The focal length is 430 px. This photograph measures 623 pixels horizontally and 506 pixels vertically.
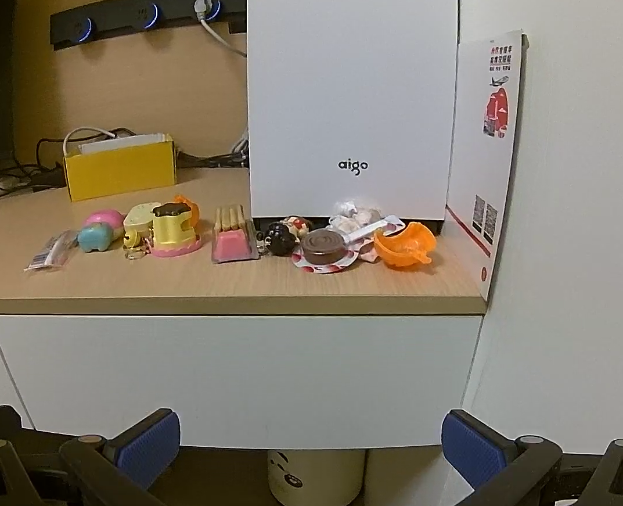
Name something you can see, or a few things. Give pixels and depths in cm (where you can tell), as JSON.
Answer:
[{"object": "pink block", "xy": [233, 246], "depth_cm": 39.3}, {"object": "yellow box", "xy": [121, 166], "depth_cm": 68.7}, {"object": "plate", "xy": [327, 268], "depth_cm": 37.1}, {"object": "cream cylinder", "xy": [317, 480]}, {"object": "orange shell", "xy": [406, 246], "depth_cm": 38.3}]

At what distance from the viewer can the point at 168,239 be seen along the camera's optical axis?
1.340 feet

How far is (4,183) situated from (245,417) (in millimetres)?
855

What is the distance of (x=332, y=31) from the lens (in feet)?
1.246

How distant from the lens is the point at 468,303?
1.091ft

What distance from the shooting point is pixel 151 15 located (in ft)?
2.394

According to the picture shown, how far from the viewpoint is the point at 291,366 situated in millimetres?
352

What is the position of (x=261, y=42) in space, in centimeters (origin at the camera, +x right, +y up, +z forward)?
(-4.8, 20.7, 38.5)

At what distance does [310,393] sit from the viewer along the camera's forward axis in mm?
360

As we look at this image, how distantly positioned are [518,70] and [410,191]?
0.620 feet

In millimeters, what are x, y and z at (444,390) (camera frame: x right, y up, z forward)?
(119, -120, 358)

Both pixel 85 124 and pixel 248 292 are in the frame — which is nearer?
pixel 248 292

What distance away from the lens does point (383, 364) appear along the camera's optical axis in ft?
1.147

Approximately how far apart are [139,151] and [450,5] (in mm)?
541

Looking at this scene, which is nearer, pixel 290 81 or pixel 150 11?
pixel 290 81

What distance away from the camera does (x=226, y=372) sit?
0.354 m

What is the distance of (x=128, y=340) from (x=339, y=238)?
0.682 ft

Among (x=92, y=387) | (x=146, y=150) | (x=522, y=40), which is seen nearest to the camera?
(x=522, y=40)
